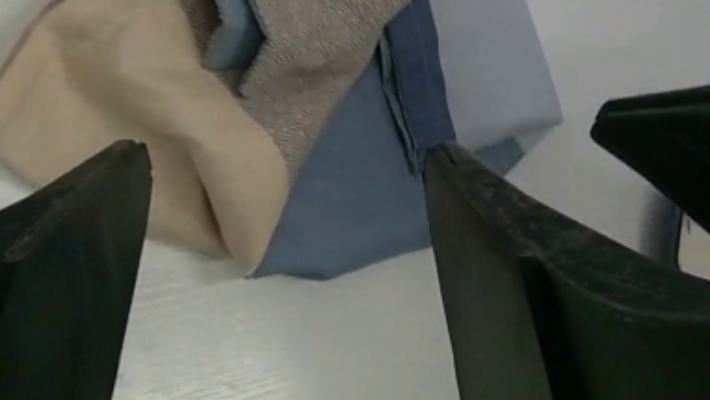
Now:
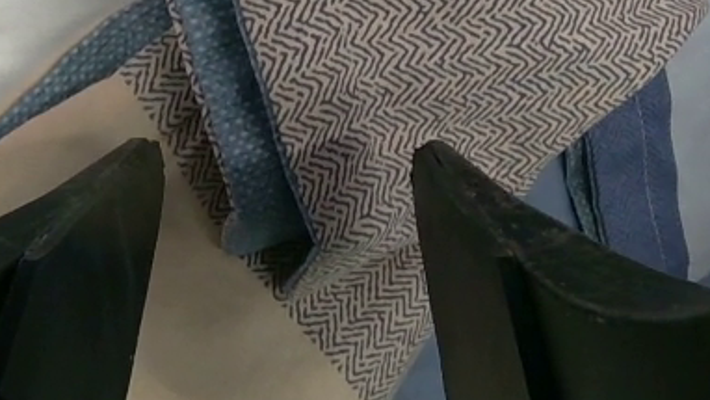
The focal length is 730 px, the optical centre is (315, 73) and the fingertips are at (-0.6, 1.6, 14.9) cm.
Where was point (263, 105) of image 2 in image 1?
out of view
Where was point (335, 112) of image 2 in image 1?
out of view
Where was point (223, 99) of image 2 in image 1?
out of view
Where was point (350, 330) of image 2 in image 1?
[277, 115]
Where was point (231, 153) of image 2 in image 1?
out of view
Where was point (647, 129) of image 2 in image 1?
[426, 51]
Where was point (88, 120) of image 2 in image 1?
out of view
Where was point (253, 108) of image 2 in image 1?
out of view
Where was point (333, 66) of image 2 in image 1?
out of view
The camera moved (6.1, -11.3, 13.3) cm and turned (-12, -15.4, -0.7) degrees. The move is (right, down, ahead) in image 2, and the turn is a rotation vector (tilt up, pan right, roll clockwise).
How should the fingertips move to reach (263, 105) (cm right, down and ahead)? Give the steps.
Same point in image 1: out of view, so can't triangulate
Estimated depth: about 15.9 cm
Right of the camera = (x - centre x) * depth / focal length = (263 - 315) * 15.9 / 730 = -1.1 cm
Down from the camera = (y - centre y) * depth / focal length = (105 - 73) * 15.9 / 730 = 0.7 cm
From the fingertips = (right, down, depth) - fingertips = (-1.1, 0.7, 15.9) - (-0.6, 1.6, 14.9) = (-0.5, -0.9, 1.0) cm
Is that point where the fingertips would close? maybe
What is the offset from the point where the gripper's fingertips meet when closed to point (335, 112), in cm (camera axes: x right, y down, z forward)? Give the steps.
Same point in image 1: out of view, so can't triangulate
Estimated depth: about 15.7 cm
Right of the camera = (x - centre x) * depth / focal length = (335 - 315) * 15.7 / 730 = 0.4 cm
Down from the camera = (y - centre y) * depth / focal length = (112 - 73) * 15.7 / 730 = 0.8 cm
From the fingertips = (right, down, depth) - fingertips = (0.4, 0.8, 15.7) - (-0.6, 1.6, 14.9) = (1.0, -0.8, 0.8) cm
Is that point where the fingertips would close? maybe
